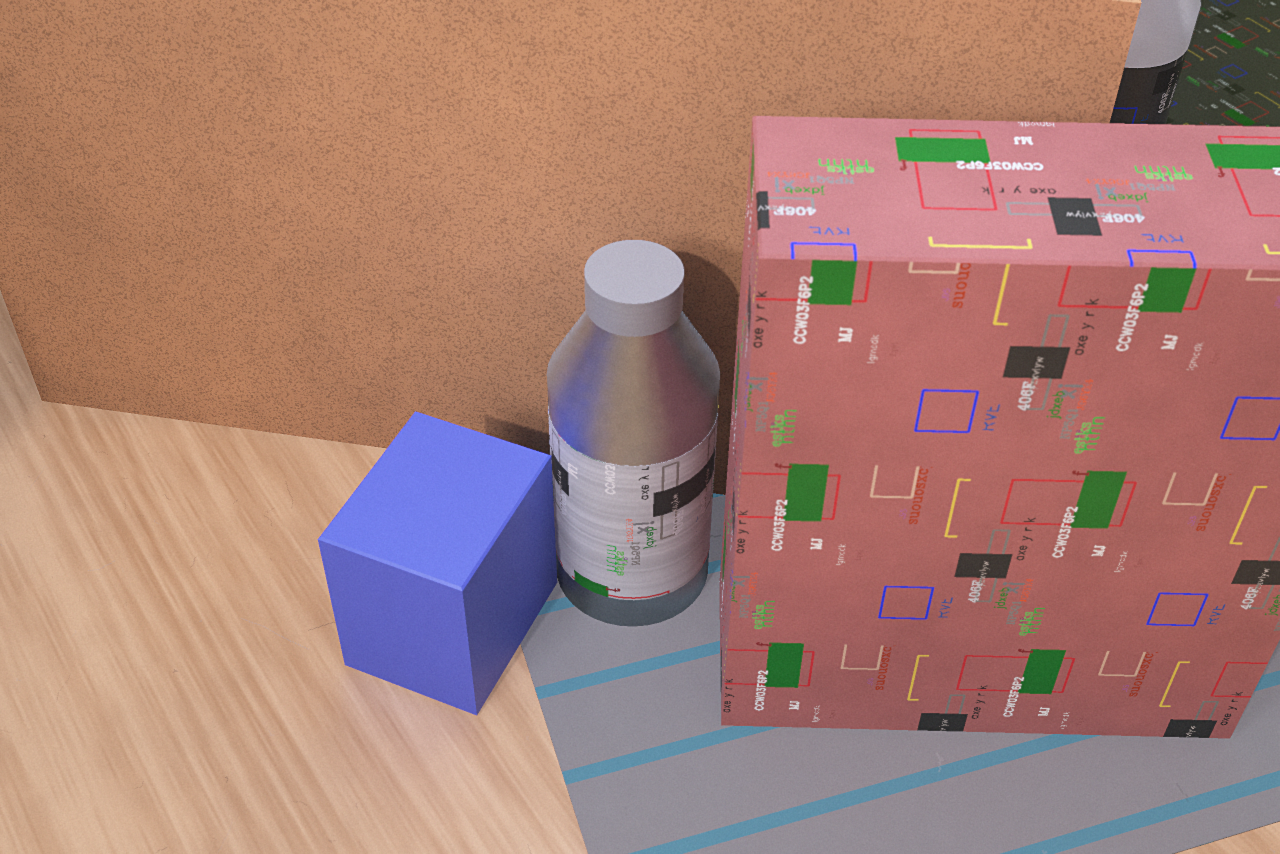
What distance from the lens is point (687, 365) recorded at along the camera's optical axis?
0.477 m

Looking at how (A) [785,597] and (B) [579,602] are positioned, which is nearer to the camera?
(A) [785,597]

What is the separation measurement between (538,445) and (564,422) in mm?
102

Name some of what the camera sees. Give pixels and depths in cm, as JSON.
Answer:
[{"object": "box", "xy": [442, 560], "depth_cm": 47.7}]

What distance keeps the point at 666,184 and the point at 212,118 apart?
0.493 feet

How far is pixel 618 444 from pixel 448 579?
66 mm

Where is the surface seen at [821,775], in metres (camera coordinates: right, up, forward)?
(0.059, -0.113, 0.503)

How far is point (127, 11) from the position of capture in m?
0.481

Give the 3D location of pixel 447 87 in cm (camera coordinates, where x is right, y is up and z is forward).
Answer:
(-6.0, 10.5, 47.9)

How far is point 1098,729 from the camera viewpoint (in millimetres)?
511

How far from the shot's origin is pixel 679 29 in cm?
45.1

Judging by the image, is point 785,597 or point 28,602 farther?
point 28,602

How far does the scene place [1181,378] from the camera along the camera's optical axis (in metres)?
0.398

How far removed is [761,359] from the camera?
0.397 m

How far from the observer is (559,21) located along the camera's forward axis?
45.6cm

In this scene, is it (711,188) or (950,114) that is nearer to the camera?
(950,114)

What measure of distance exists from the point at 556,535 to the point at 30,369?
230 mm

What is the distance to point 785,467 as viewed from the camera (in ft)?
1.395
